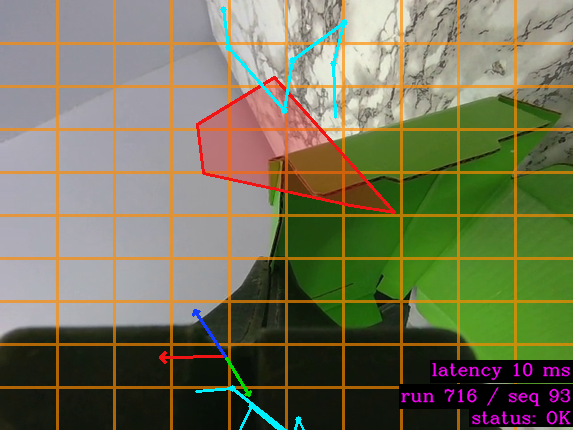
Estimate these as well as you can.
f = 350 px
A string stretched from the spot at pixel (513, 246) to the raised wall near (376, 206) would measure 7 centimeters.
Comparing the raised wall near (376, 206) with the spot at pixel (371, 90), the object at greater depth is the spot at pixel (371, 90).
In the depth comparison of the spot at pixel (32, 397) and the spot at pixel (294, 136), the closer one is the spot at pixel (32, 397).
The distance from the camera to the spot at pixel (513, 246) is 17 centimeters.
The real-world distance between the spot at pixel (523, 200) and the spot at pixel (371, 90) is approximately 13 centimeters.
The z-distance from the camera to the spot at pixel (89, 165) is 75 centimeters.
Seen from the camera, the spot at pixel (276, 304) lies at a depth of 9 centimeters.
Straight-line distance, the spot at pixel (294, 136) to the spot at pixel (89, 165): 49 centimeters.
